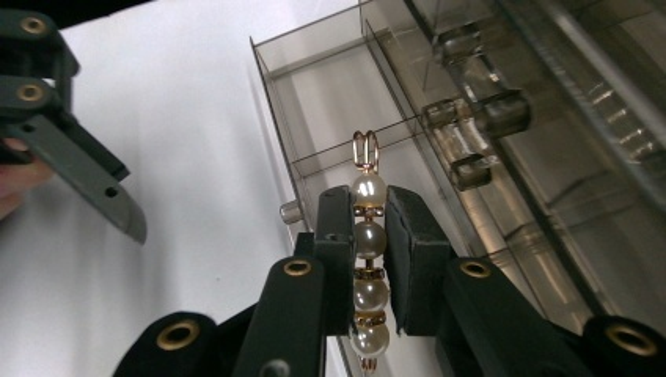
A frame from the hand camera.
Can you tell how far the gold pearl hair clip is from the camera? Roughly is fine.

about 9 cm

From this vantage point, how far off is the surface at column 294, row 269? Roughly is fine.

about 7 cm

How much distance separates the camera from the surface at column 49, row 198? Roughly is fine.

about 21 cm

